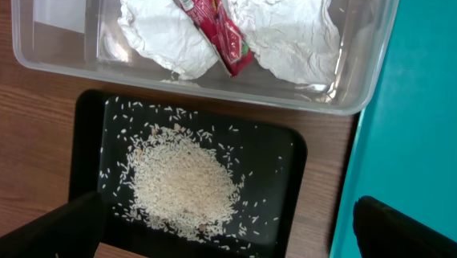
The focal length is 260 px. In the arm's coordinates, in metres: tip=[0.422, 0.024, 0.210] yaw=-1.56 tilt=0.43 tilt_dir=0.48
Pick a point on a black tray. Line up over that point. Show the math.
Black tray: at (268, 141)
Where the gripper would land: (266, 129)
Error right in the image: about 0.003 m
Error up in the image: about -0.014 m
Image right, in the arm's axes = (cos(yaw), sin(yaw)) = (cos(-1.56), sin(-1.56)) = (0.011, -1.000)
Image up, in the arm's axes = (-sin(yaw), cos(yaw)) = (1.000, 0.011)
Move = error right * image right + error up * image up = 0.003 * (0.011, -1.000) + (-0.014) * (1.000, 0.011) = (-0.014, -0.003) m
Target = tip + move = (0.422, 0.024) + (-0.014, -0.003) = (0.408, 0.021) m
Distance to move = sqrt((-0.014)^2 + (-0.003)^2) = 0.014 m
Lined up before moving (within 0.02 m)? 0.014 < 0.02, so yes
